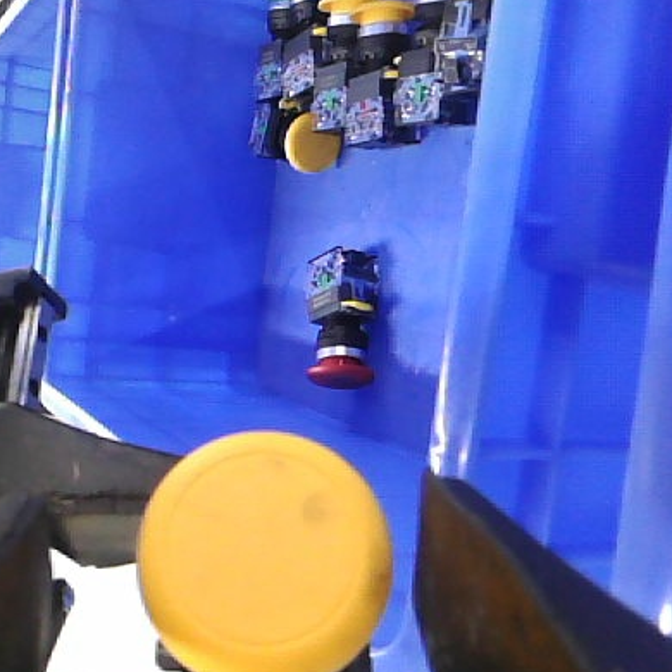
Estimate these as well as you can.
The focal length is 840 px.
Q: From the wrist camera's view, if the gripper slides right, is it moving toward or away from the dark red button at <338, 340>?
A: toward
Q: Adding atmospheric haze in post, where far objects fade toward gray, which of the dark red button at <338, 340> or the yellow cap at <264, 557> would keep more of its original color?
A: the yellow cap
